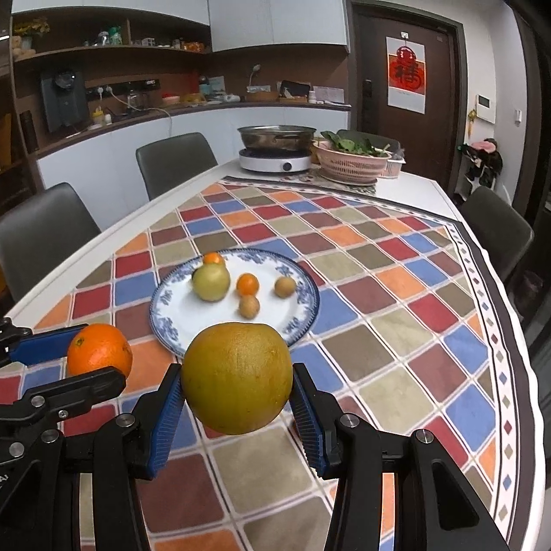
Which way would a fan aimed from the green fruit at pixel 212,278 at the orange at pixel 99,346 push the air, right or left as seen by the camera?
Left.

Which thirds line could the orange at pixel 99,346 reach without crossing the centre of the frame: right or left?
Left.

